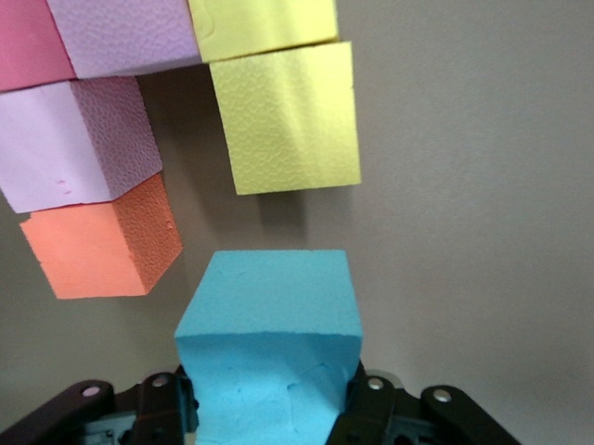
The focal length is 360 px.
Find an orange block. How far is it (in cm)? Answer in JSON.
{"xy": [106, 249], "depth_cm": 20.2}
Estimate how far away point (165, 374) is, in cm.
11.9
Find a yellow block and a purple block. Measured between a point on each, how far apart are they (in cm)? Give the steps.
Yellow block: pixel (285, 101), depth ≈ 15.2 cm
Purple block: pixel (77, 141), depth ≈ 17.5 cm
Offset in the image plane ≈ 10.4 cm
Depth offset = 17.5 - 15.2 = 2.3 cm
Straight-line distance = √(offset in the image plane² + depth offset²) = √(10.4² + 2.3²) = 10.7 cm
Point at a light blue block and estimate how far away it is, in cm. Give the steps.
Location: (269, 334)
Edges: (177, 347), (360, 347)
Span in pixels = 360 - 177 = 183 px
Physical span ≈ 6.1 cm
Distance = focal length · physical span / span in pixels = 360 · 6.1 / 183 = 12.0 cm
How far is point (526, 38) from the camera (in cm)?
18.6
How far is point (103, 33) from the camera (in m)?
0.151
